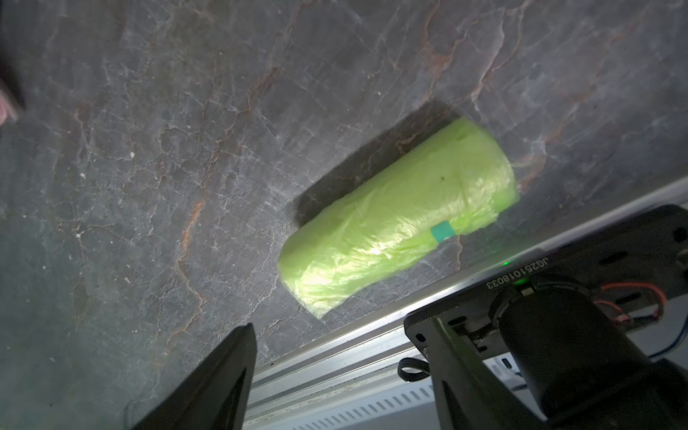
Is the gripper to the left of the end green roll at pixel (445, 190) in the image? Yes or no?

Yes.

The end green roll: still ahead of the fingertips after they advance 2.7cm in the direction they face? Yes or no?

Yes.

